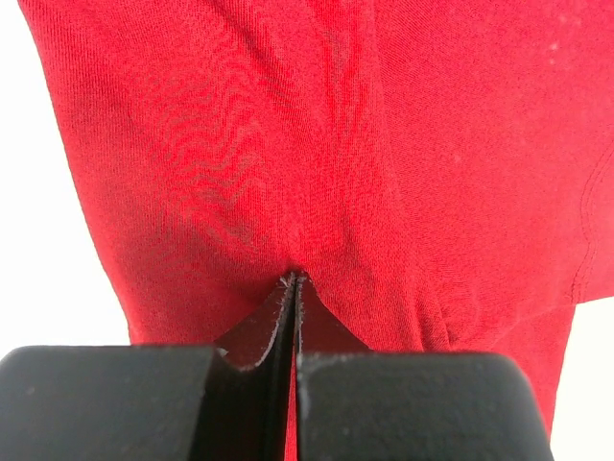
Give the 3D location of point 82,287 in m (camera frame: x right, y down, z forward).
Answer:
(-0.077, 0.018, 0.124)

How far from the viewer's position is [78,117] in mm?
108

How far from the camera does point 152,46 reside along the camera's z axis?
0.361ft

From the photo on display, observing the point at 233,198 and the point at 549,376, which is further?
the point at 549,376

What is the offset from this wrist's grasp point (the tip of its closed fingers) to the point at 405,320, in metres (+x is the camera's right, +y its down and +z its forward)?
(0.047, 0.012, 0.009)

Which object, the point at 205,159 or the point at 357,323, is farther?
the point at 357,323

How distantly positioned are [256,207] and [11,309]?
0.085 meters

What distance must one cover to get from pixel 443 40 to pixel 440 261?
0.282 ft

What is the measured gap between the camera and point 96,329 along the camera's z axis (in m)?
0.128

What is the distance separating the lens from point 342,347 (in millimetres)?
81

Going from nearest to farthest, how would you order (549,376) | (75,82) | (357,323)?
(75,82) → (357,323) → (549,376)

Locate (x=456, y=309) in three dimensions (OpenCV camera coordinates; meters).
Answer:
(0.063, 0.034, 0.165)

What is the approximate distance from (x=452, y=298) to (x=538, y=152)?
0.074 meters

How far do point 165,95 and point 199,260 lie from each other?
5.4 centimetres

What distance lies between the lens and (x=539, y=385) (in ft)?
0.684

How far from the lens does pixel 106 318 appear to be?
128 millimetres

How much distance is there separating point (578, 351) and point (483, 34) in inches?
7.63

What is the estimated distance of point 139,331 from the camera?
129 mm

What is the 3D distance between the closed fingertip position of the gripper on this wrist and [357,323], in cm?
2.9

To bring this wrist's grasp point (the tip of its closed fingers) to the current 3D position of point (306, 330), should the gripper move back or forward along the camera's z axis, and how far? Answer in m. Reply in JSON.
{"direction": "back", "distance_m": 0.059}

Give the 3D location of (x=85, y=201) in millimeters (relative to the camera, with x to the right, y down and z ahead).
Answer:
(-71, -10, 115)

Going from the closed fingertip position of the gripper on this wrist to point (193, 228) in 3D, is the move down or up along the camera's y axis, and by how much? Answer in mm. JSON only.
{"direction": "up", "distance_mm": 26}

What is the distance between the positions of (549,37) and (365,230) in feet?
0.352

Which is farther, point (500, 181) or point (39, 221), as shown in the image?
point (500, 181)

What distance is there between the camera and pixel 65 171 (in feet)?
0.372

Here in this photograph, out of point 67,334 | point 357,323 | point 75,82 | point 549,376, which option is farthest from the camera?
point 549,376

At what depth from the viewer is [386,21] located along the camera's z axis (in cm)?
13.2
